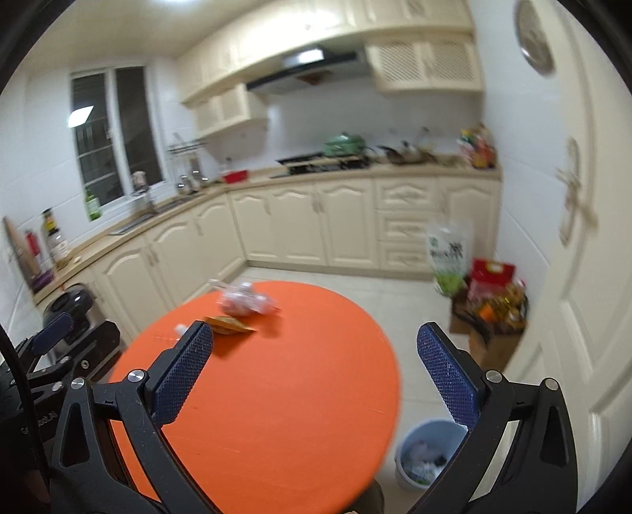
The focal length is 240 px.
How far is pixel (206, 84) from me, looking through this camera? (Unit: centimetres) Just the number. 168.5
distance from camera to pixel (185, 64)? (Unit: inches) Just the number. 65.4
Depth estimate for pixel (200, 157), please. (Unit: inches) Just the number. 89.1
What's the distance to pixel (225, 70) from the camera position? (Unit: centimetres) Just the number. 155.6
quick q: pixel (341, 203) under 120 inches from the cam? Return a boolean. true
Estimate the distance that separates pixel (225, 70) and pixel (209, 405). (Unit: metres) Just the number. 2.303
